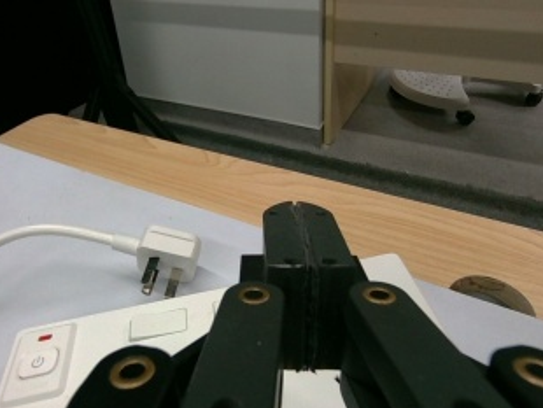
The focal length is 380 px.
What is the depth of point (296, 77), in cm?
135.4
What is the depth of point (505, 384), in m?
0.052
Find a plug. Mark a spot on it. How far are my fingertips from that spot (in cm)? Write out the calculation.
Where the fingertips would meet: at (292, 232), depth ≈ 11.2 cm
Plug: at (169, 251), depth ≈ 22.2 cm
Forward = object depth - fingertip depth = 22.2 - 11.2 = 11.0 cm
Right of the fingertips ≈ -6.3 cm
Down from the fingertips ≈ 1.8 cm
Straight-line distance = sqrt(forward^2 + right^2 + down^2) = sqrt(11.0^2 + (-6.3)^2 + 1.8^2) = 12.8 cm
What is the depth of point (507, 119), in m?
1.501
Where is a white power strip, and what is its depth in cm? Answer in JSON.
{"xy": [60, 349], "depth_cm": 18.9}
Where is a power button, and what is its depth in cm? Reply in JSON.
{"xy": [39, 361], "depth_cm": 18.5}
